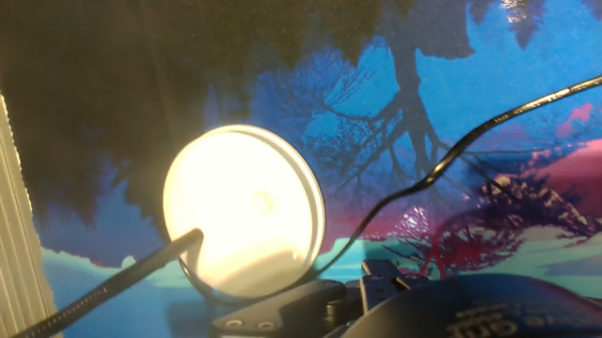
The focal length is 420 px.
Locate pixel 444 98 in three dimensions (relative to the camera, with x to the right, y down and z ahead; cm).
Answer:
(9.1, -4.8, 28.1)

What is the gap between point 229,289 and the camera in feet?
1.160

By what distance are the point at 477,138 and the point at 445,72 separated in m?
0.048

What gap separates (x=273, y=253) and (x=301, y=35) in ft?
0.542

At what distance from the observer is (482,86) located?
27.1cm

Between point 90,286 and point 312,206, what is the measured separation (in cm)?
29.3

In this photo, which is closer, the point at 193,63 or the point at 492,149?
the point at 492,149

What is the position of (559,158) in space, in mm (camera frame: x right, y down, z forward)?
(155, -8, 262)

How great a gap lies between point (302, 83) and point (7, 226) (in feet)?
1.362

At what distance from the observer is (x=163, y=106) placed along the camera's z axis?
0.373 meters

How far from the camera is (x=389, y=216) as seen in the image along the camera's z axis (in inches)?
12.29

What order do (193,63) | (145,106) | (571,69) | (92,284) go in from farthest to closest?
1. (92,284)
2. (145,106)
3. (193,63)
4. (571,69)

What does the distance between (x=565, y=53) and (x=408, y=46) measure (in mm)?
92

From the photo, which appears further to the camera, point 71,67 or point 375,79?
point 71,67

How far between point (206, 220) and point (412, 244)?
0.162m

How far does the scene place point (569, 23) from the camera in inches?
9.70

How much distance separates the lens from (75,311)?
24.3 centimetres

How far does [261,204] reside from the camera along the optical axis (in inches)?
12.58

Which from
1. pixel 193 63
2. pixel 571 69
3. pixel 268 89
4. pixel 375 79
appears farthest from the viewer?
pixel 193 63

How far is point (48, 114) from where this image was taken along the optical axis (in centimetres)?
43.3

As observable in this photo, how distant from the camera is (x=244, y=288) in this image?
1.143 feet

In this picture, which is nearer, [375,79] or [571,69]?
[571,69]

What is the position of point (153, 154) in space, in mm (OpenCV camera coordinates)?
(-140, -15, 388)
